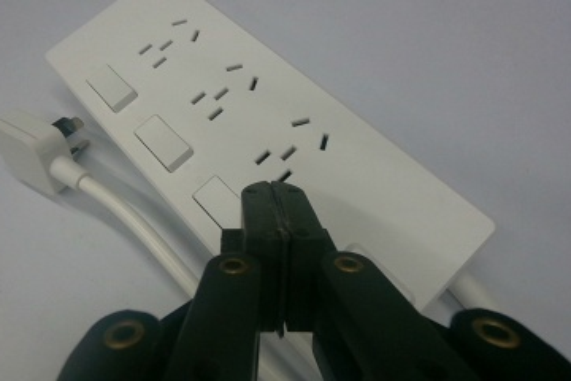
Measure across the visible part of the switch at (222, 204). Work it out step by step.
True size ≈ 1.3 cm
Endpoints: (210, 217), (234, 193)
Apparent size = sqrt((234 - 210)^2 + (217 - 193)^2) = 34 px
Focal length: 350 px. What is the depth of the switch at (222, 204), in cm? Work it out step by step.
Depth = focal length * true size / apparent size = 350 * 1.3 / 34 = 13.4 cm
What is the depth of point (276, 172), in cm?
14.1
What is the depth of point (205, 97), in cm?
16.0
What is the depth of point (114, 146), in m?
0.189
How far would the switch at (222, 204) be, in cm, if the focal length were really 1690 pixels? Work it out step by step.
Depth = focal length * true size / apparent size = 1690 * 1.3 / 34 = 64.6 cm
